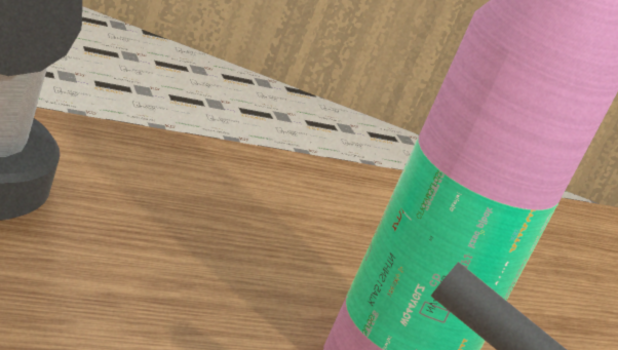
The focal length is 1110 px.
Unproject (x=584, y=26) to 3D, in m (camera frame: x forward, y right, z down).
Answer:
(0.563, 0.140, -0.076)

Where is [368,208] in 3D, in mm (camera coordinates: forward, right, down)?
(888, 47, 27)

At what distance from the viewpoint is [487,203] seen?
1.954ft

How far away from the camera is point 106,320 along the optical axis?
64.5 cm

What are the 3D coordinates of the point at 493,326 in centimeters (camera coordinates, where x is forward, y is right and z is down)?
(52.7, 8.8, 7.2)

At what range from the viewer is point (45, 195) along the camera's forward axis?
718 mm

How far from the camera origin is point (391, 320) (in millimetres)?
639

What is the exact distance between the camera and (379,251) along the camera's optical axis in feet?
2.11

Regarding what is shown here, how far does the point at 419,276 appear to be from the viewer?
2.043 feet

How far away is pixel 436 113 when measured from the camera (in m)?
0.61

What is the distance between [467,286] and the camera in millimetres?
530

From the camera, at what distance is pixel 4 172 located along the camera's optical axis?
678mm
